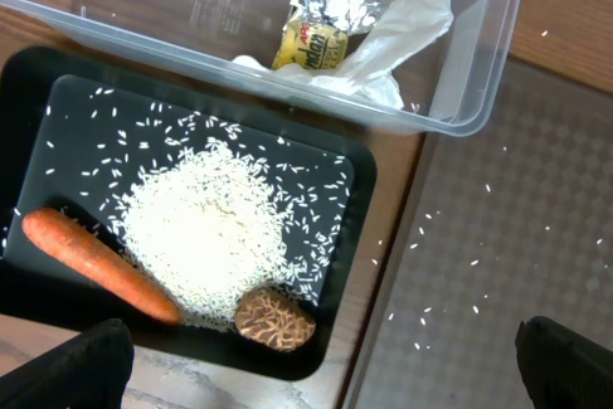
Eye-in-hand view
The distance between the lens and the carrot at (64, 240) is 29.8 cm.
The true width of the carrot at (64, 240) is 2.4 cm.
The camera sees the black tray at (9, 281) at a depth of 31.8 cm.
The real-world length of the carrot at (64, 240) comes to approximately 13.4 cm.
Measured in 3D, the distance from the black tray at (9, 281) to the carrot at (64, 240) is 6.9 cm.
